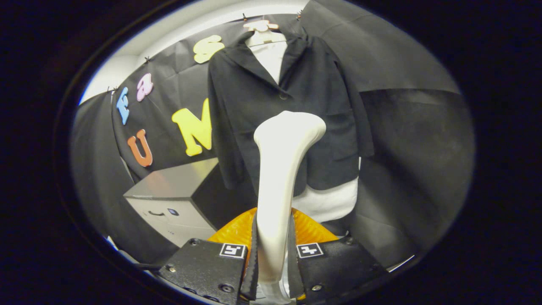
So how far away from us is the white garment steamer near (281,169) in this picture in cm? approx. 12.7 cm
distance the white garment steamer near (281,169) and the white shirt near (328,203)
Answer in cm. approx. 37.2 cm
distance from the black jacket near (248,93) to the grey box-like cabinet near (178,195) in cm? approx. 38.8 cm
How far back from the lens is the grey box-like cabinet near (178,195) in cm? approx. 30.4 cm
